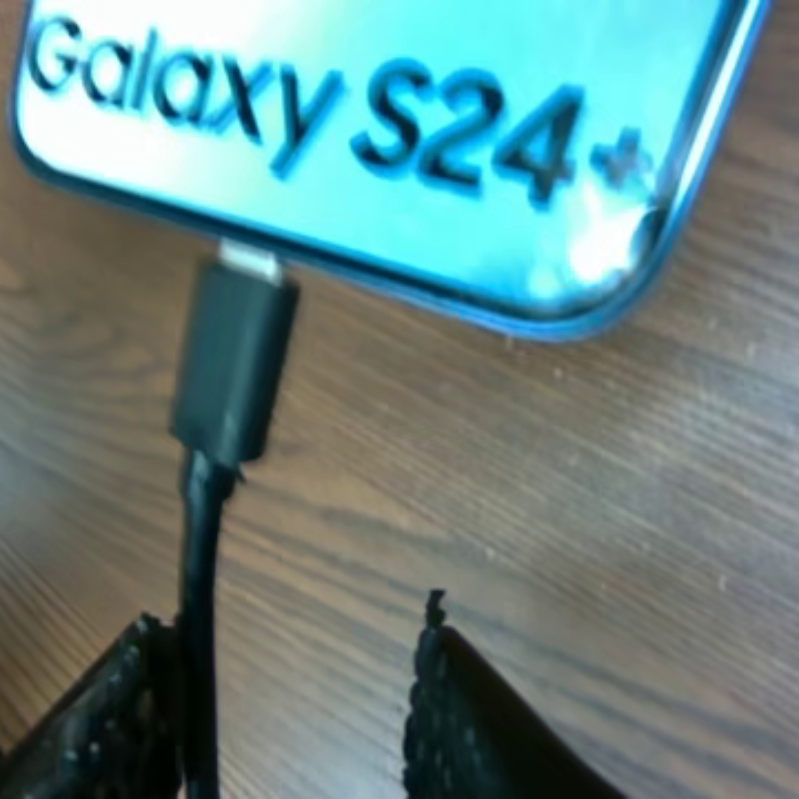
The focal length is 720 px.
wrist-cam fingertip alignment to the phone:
right 1.1 cm, then up 6.5 cm
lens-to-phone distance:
6.0 cm
